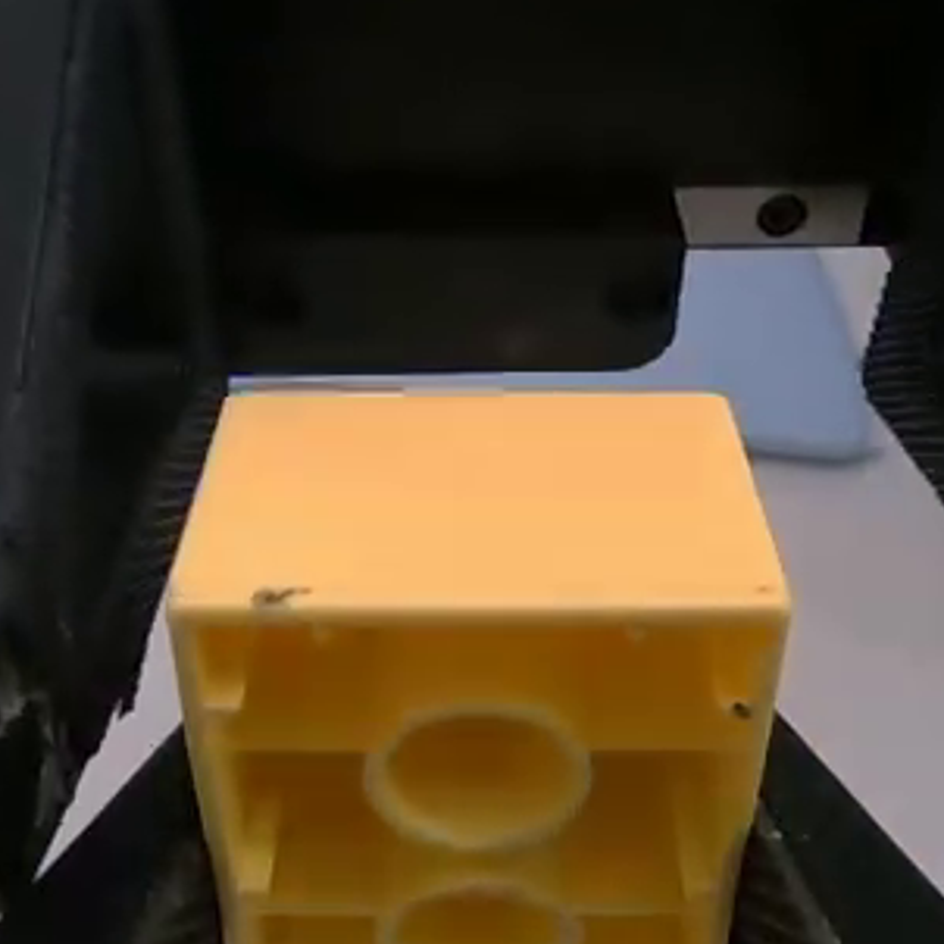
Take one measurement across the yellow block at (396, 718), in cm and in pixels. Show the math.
True span: about 3.1 cm
Opposite edges: (185, 718), (773, 718)
Span in pixels = 773 - 185 = 588 px
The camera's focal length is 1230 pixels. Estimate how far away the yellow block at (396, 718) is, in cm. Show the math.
Distance from the camera = focal length * true span / span in pixels = 1230 * 3.1 / 588 = 6.5 cm
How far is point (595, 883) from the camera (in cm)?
7.2
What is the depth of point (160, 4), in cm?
10.3
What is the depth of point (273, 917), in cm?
7.3
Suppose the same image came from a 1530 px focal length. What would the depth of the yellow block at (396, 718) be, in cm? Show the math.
Distance from the camera = focal length * true span / span in pixels = 1530 * 3.1 / 588 = 8.1 cm
